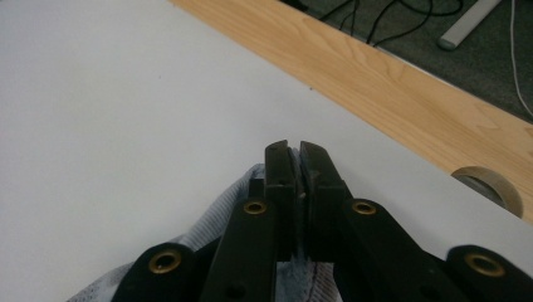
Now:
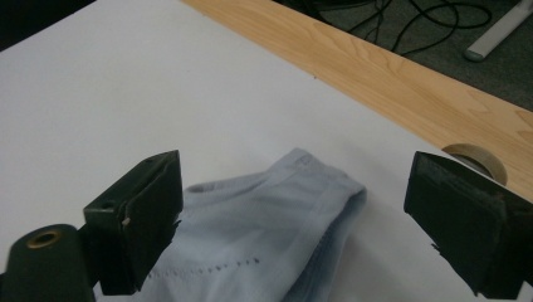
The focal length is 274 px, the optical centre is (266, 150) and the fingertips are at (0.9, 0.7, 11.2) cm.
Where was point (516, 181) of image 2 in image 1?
[531, 210]
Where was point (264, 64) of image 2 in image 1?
[250, 70]
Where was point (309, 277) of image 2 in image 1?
out of view
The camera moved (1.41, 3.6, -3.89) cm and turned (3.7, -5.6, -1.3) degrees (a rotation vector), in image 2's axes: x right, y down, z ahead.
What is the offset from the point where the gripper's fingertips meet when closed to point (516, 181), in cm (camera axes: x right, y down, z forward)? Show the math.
In image 1: (531, 210)
Lens distortion: small
Corrected for the turn = (531, 210) rotated by (-3.7, 5.6, 1.3) degrees = (592, 244)
Parallax in x = 592 − 516 = 76 px
Pixels from centre = 592 − 266 = 326 px
Depth = (focal length × move right − pixels from centre × move ahead) ÷ parallax = (274 × 1.41 − 326 × (-3.89)) ÷ 76 = (386.34 − (-1268.14)) ÷ 76 = 1654.48 ÷ 76 = 21.8 cm
Right of the camera ≈ 20.1 cm
Down from the camera ≈ 2.5 cm
From the fingertips = (right, down, depth) − fingertips = (20.1, 2.5, 21.8) − (0.9, 0.7, 11.2) = (19.2, 1.8, 10.6) cm
If I closed now, would that point be between the fingertips? no
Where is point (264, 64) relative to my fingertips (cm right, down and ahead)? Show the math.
In image 1: (250, 70)
Lens distortion: small
Corrected for the turn = (250, 70) rotated by (-3.7, 5.6, 1.3) degrees = (278, 89)
Parallax in y = 89 − 64 = 25 px
Pixels from centre = 89 − 150 = -61 px
Depth = (focal length × move down − pixels from centre × move ahead) ÷ parallax = (274 × 3.6 − (-61) × (-3.89)) ÷ 25 = (986.4 − 237.29) ÷ 25 = 749.11 ÷ 25 = 30.0 cm
Right of the camera = (x − centre x) × depth ÷ focal length = (264 − 266) × 30.0 ÷ 274 = -0.2 cm
Down from the camera = (y − centre y) × depth ÷ focal length = (64 − 150) × 30.0 ÷ 274 = -9.4 cm
From the fingertips = (right, down, depth) − fingertips = (-0.2, -9.4, 30.0) − (0.9, 0.7, 11.2) = (-1.1, -10.1, 18.8) cm
If I closed now, would that point be between the fingertips? no
